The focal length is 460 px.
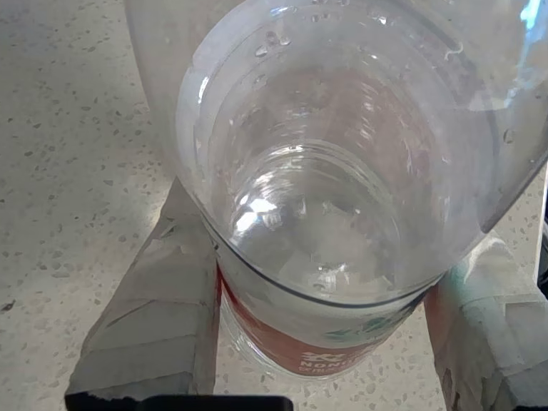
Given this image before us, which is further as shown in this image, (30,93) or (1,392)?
(30,93)

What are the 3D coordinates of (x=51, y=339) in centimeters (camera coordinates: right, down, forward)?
(-7.4, 4.4, 15.3)

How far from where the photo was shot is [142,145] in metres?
0.20

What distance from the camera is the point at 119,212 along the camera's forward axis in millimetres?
180

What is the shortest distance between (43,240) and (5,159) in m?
0.04

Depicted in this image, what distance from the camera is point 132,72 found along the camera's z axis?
219 millimetres

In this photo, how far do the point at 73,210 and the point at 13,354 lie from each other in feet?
0.18

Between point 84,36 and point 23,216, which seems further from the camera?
point 84,36

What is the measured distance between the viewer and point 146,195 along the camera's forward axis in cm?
18.5

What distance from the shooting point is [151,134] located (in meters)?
0.20

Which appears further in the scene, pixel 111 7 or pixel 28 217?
pixel 111 7

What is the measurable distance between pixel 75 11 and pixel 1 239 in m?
0.13

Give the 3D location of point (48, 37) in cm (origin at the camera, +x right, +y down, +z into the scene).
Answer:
(-11.1, -8.3, 22.4)

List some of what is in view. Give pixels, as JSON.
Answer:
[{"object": "clear plastic bottle", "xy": [332, 178]}]

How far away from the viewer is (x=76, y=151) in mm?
193

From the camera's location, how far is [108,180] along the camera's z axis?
0.19 m

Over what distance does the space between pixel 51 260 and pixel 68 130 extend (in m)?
0.06

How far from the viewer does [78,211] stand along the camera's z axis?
178mm
